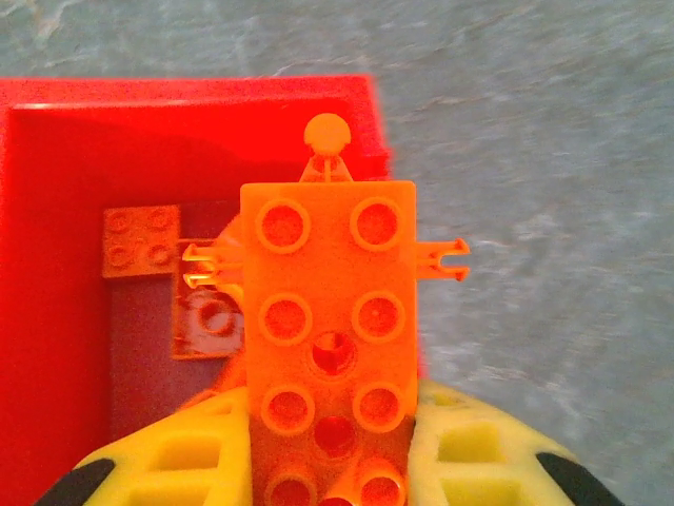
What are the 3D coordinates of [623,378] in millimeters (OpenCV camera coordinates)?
(148, 63, 207)

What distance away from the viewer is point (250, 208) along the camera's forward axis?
7.1 cm

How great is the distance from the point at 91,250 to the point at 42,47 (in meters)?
0.125

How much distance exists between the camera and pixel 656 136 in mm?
253

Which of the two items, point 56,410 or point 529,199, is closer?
point 56,410

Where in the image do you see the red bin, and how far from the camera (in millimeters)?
[63, 148], 132 millimeters

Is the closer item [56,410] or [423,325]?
[56,410]

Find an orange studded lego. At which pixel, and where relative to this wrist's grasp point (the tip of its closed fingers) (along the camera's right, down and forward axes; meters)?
(329, 316), offset (-0.002, -0.024, -0.022)

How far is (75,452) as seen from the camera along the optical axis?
139 mm

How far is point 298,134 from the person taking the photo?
14.7 centimetres

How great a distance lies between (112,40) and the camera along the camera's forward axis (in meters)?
0.217

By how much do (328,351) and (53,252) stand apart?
0.109 meters

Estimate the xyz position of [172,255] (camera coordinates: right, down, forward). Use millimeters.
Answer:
(-70, 1, 180)

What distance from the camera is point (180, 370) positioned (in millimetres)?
176

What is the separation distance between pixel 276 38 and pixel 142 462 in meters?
0.229

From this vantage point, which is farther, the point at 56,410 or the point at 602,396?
the point at 602,396

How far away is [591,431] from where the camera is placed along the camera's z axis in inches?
7.78

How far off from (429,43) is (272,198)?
22.2 centimetres

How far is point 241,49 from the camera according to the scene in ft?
0.745
